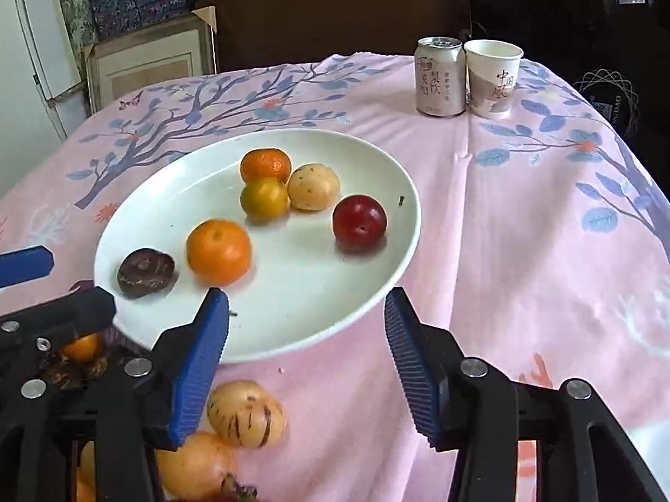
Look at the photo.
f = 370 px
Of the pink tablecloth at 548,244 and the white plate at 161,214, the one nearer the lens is the pink tablecloth.
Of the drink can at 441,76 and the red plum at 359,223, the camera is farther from the drink can.
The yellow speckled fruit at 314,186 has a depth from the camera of 295 mm.
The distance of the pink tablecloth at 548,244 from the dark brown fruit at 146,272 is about 292 mm.
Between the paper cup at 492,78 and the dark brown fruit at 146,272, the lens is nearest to the dark brown fruit.
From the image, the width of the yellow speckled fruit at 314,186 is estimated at 44 mm.
